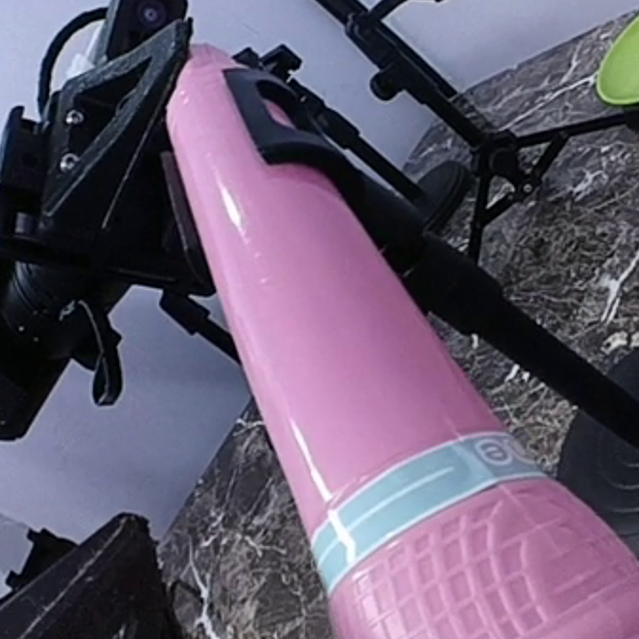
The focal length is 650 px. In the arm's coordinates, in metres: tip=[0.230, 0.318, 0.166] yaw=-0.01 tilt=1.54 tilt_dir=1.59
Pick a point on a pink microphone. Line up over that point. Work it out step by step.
Pink microphone: at (463, 565)
Where the gripper would land: (413, 557)
Offset right in the image ≈ 0.019 m
Offset up in the image ≈ -0.015 m
Image right, in the arm's axes = (cos(yaw), sin(yaw)) = (cos(-0.01), sin(-0.01)) = (1.000, -0.010)
Image up, in the arm's axes = (-sin(yaw), cos(yaw)) = (0.010, 1.000)
Move = offset right × image right + offset up × image up = 0.019 × (1.000, -0.010) + (-0.015) × (0.010, 1.000) = (0.019, -0.015) m
Goal = tip + move = (0.230, 0.318) + (0.019, -0.015) = (0.249, 0.303) m
Distance to move = √(0.019² + (-0.015)²) = 0.024 m
Already lined up (within 0.02 m)? 0.024 ≥ 0.02, so no
